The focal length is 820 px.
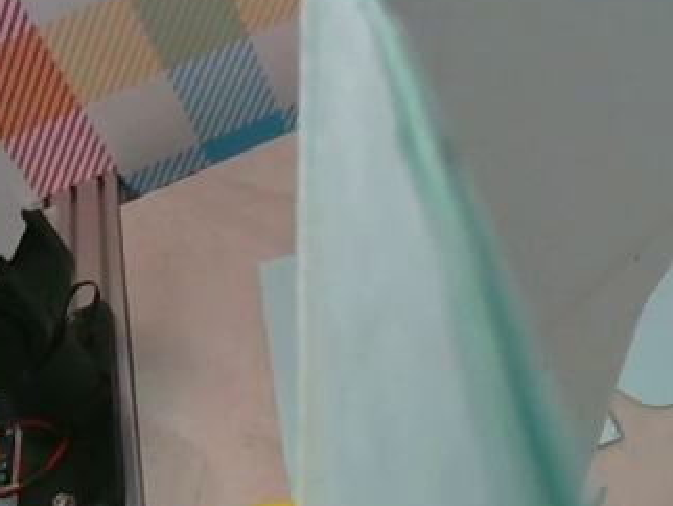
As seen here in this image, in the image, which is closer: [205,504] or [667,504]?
[667,504]

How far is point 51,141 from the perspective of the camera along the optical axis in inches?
30.86

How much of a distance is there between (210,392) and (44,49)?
38.0cm

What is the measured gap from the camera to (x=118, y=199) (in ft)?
2.531

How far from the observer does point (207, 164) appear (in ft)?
2.766

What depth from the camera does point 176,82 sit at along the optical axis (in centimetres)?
78.4

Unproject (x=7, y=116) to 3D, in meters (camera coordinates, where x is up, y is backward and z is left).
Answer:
(0.130, -0.760, 0.312)

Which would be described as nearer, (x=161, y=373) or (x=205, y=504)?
(x=205, y=504)

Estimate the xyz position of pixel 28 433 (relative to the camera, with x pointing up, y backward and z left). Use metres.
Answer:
(-0.120, -0.537, 0.205)

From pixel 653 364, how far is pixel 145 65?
1.725ft

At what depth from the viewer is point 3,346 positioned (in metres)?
0.480

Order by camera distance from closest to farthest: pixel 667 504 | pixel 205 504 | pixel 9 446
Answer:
pixel 667 504 < pixel 205 504 < pixel 9 446

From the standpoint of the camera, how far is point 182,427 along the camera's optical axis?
1.730 ft

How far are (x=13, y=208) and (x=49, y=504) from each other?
0.602 ft

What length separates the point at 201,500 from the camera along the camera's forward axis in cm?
48.1

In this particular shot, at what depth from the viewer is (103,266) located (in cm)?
68.9

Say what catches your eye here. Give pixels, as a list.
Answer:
- sheet [477,256]

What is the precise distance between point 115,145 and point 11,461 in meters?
0.367
